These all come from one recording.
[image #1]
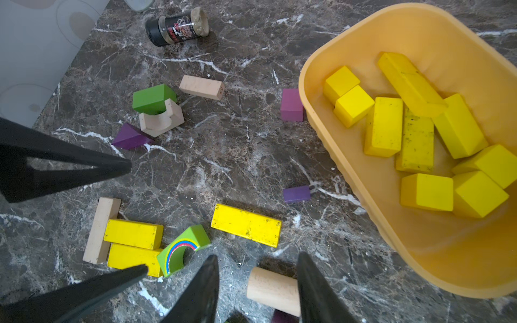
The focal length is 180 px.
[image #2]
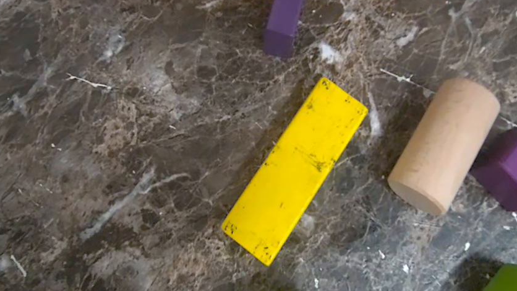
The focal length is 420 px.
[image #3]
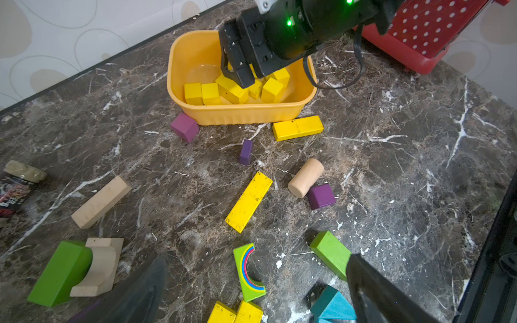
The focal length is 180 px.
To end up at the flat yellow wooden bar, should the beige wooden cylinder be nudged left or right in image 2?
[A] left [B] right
[A] left
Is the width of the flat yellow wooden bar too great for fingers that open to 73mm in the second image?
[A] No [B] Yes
[A] No
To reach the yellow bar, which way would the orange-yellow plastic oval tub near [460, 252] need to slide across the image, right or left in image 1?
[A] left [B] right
[A] left
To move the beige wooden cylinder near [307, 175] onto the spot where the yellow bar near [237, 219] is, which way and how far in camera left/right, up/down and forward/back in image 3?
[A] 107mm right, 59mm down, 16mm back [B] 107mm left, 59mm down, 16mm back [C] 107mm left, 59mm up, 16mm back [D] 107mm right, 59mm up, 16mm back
[B] 107mm left, 59mm down, 16mm back
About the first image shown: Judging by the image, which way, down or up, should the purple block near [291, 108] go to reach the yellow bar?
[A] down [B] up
[A] down
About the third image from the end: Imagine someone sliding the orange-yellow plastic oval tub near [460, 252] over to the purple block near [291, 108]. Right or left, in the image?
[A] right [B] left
[B] left
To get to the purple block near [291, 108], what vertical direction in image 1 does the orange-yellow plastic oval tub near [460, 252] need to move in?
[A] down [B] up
[B] up
